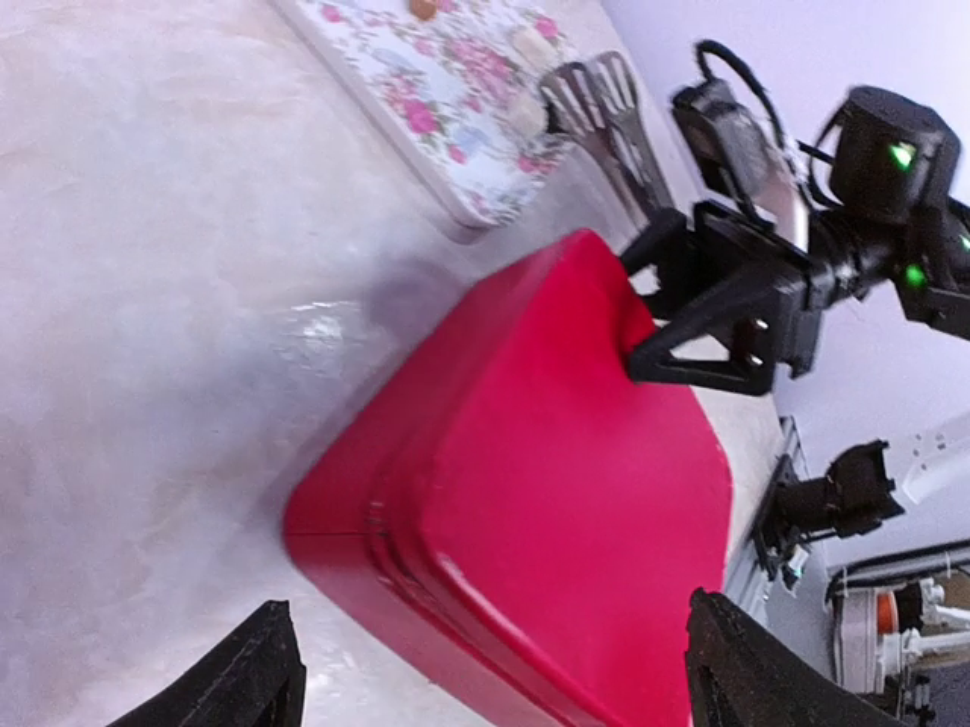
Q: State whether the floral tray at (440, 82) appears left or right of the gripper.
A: Pretty sure it's left.
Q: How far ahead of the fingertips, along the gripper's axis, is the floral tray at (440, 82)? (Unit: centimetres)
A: Approximately 27.4 cm.
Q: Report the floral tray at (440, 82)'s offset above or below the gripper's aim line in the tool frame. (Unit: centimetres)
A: Offset is 11.1 cm up.
